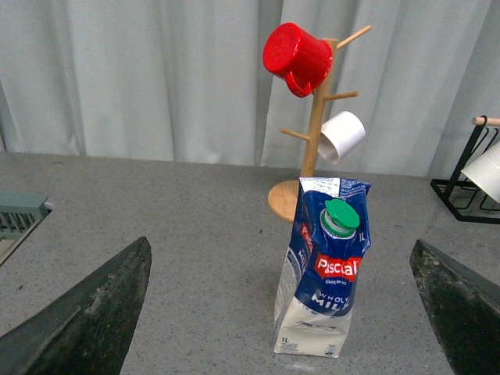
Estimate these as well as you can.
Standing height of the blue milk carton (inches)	7.8
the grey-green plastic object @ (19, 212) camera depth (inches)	21.7
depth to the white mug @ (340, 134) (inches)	20.1
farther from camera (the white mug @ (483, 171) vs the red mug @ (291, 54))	white mug
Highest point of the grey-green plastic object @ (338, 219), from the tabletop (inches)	7.7
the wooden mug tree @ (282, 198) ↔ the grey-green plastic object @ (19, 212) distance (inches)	18.7
